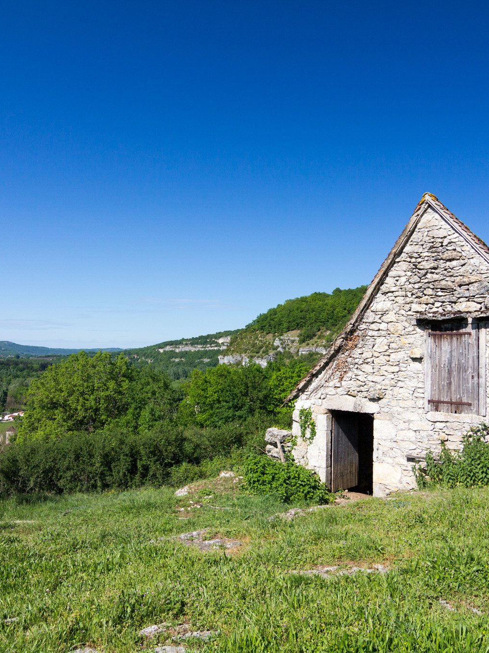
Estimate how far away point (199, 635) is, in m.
3.37
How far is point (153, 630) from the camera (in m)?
3.48
